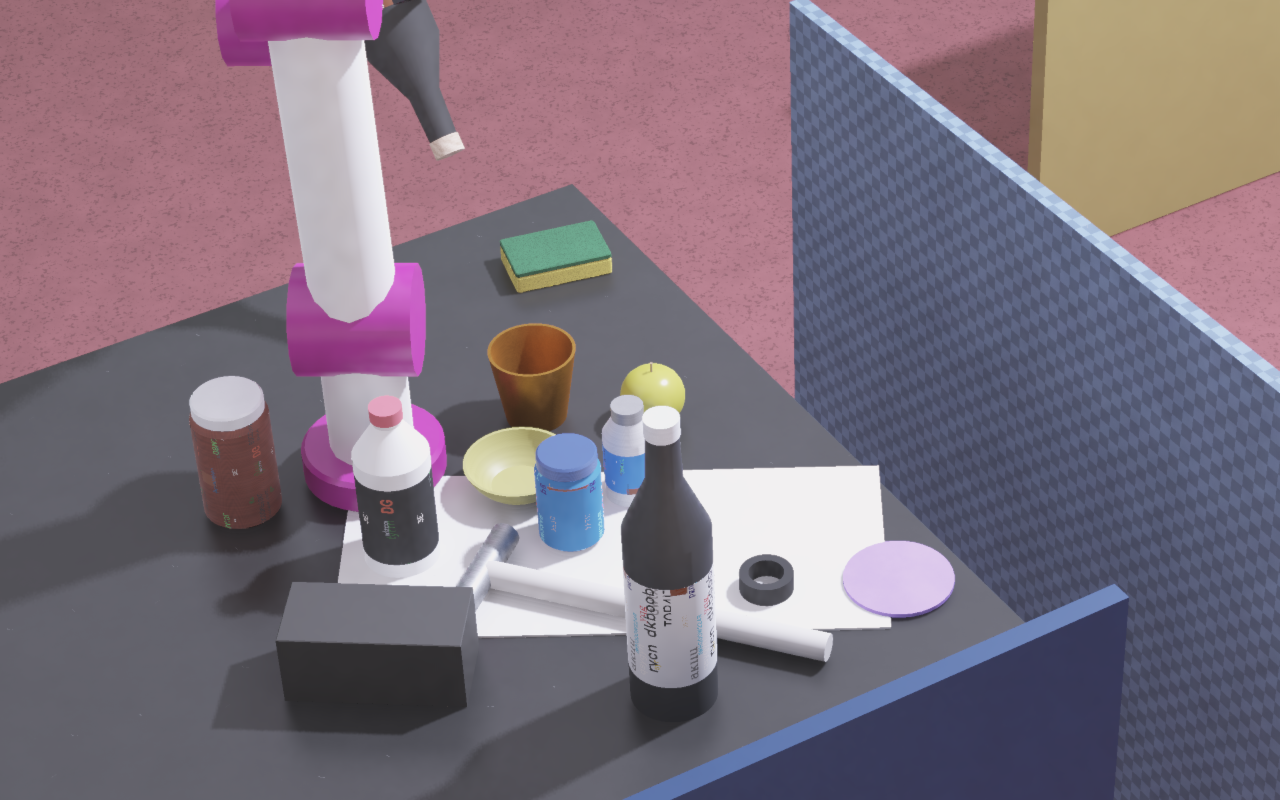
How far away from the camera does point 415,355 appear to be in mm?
2716

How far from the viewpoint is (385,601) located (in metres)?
2.588

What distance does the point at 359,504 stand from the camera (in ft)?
8.822

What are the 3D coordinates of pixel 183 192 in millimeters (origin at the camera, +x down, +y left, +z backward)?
(-326, 718, -4714)

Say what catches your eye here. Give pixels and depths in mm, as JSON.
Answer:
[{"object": "bottle", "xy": [669, 583], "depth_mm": 2461}, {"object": "box", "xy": [378, 644], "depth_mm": 2546}]

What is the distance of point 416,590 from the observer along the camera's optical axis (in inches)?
102.28

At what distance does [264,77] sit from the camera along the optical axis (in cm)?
497.7

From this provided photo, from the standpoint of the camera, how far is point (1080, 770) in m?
2.580

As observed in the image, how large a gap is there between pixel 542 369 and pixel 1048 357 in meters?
0.519

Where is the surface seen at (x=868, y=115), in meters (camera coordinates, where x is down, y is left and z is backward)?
(-0.302, -0.243, -3.184)

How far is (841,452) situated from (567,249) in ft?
1.353

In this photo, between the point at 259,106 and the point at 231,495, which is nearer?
the point at 231,495

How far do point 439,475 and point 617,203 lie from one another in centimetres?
186.7

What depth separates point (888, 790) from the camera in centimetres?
245.7

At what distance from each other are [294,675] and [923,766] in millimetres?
546

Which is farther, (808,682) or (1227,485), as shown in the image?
(1227,485)

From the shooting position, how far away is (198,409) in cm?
271.6

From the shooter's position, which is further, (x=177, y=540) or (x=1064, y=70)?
(x=1064, y=70)
